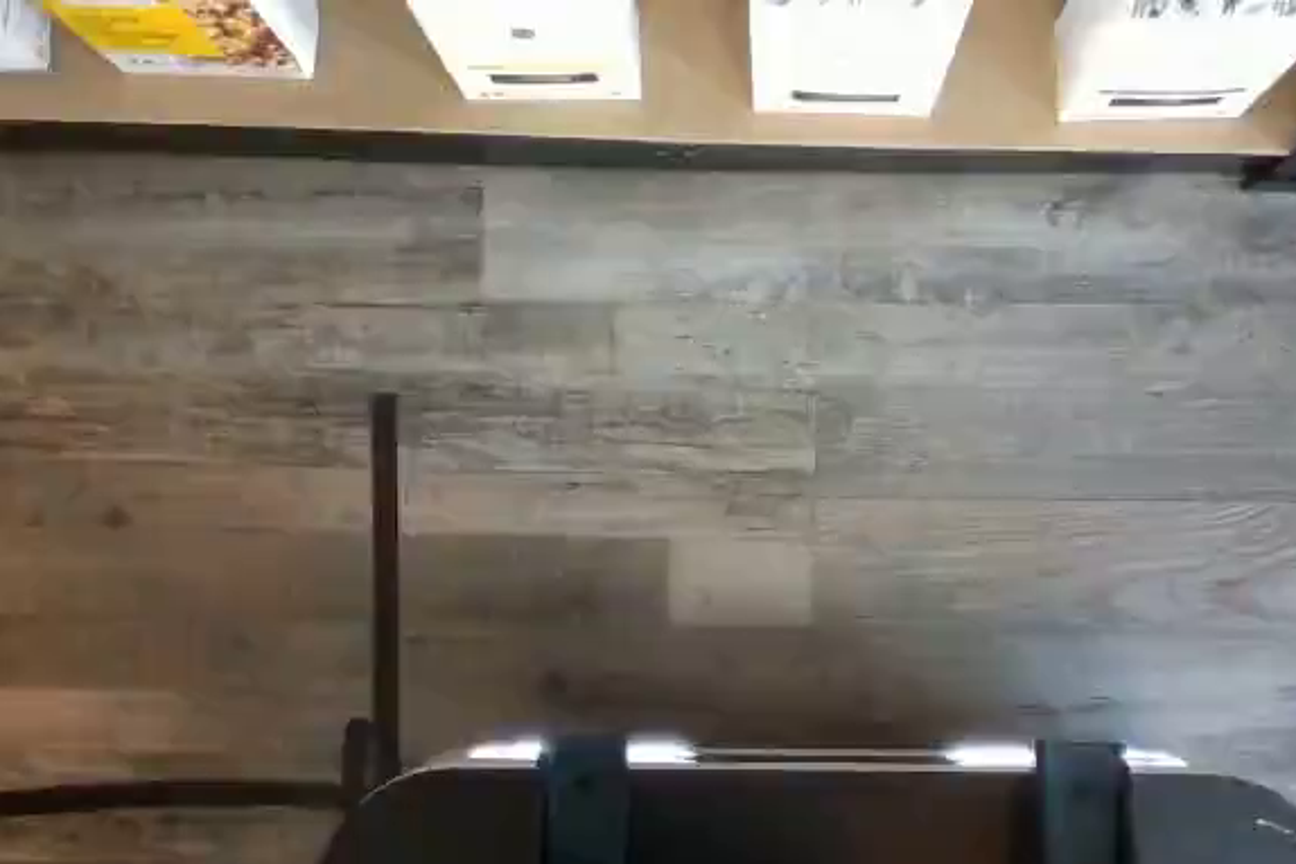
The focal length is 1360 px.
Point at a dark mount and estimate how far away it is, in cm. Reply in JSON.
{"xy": [585, 847], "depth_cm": 66.0}
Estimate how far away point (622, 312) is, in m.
1.001
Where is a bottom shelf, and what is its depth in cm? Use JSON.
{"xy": [687, 109], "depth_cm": 93.1}
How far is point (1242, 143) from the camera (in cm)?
92.9
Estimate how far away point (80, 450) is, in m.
1.009
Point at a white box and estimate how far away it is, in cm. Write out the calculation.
Position in the image: (533, 46)
Edge pixels: (436, 50), (637, 50)
Span in the image = 637 - 436 = 201 px
True span ≈ 12.4 cm
Depth = focal length × true span / span in the image = 1360 × 12.4 / 201 = 83.9 cm
